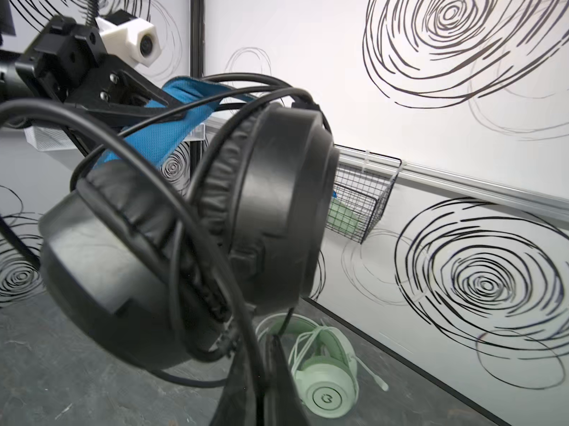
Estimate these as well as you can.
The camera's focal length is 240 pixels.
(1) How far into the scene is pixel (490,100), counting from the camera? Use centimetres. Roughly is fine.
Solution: 46 centimetres
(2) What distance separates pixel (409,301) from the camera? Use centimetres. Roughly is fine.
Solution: 62 centimetres
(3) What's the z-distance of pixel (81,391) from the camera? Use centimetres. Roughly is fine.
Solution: 40 centimetres
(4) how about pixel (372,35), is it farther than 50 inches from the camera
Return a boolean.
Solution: False
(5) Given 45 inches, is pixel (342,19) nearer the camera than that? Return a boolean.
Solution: True
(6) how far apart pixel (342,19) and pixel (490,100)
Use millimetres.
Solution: 329 millimetres
